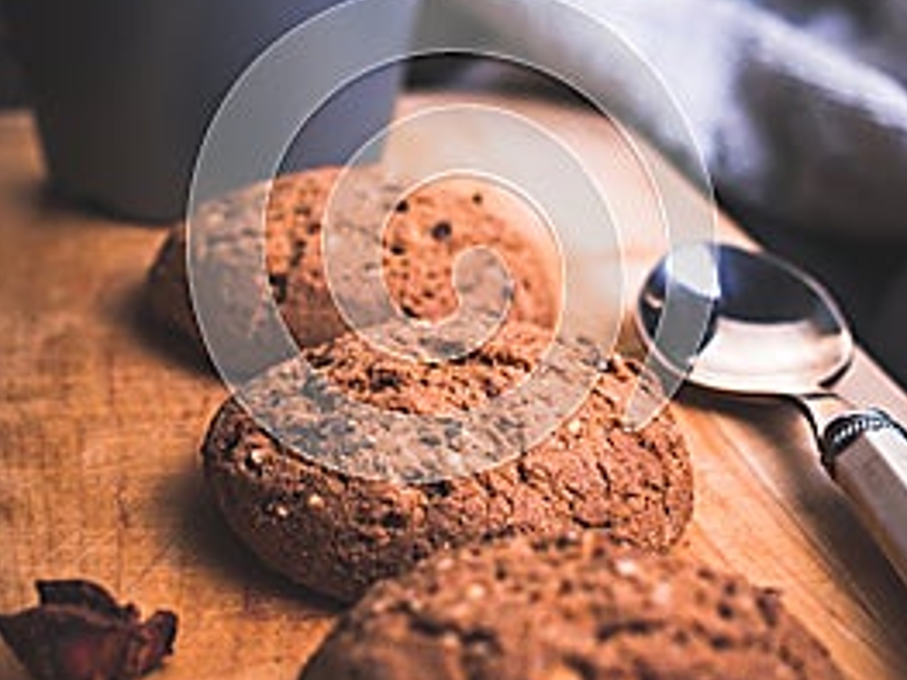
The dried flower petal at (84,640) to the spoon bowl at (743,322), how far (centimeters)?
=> About 13.3 centimetres
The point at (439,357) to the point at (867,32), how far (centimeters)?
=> About 21.7 centimetres
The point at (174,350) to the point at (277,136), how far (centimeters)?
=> About 6.5 centimetres
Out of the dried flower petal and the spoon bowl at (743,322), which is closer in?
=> The dried flower petal
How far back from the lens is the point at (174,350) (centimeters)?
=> About 41.6 centimetres
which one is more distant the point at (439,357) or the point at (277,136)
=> The point at (277,136)
